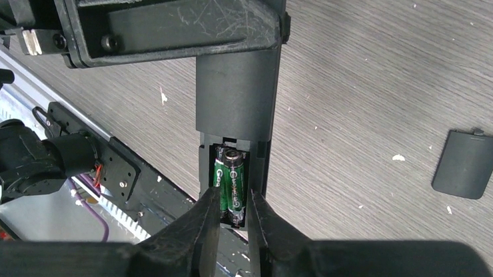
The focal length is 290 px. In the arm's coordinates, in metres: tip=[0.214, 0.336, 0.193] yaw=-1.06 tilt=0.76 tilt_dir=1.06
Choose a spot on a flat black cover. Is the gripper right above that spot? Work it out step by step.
Flat black cover: at (467, 164)
Where the gripper would land: (234, 192)
Gap right in the image ≈ 0.137 m
Gap up in the image ≈ -0.010 m, after correcting for the viewing angle (in raw pixels, the point is above the landing spot)
Image right, in the arm's axes = (cos(yaw), sin(yaw)) = (cos(-1.06), sin(-1.06)) = (0.489, -0.872)
Image up, in the arm's axes = (-sin(yaw), cos(yaw)) = (0.872, 0.489)
Move = gap right × image right + gap up × image up = 0.137 × (0.489, -0.872) + (-0.010) × (0.872, 0.489) = (0.058, -0.124) m
Goal = tip + move = (0.214, 0.336) + (0.058, -0.124) = (0.272, 0.212) m
Length of the move = √(0.058² + (-0.124)²) = 0.137 m
Lined up (within 0.02 m)? 0.137 ≥ 0.02, so no
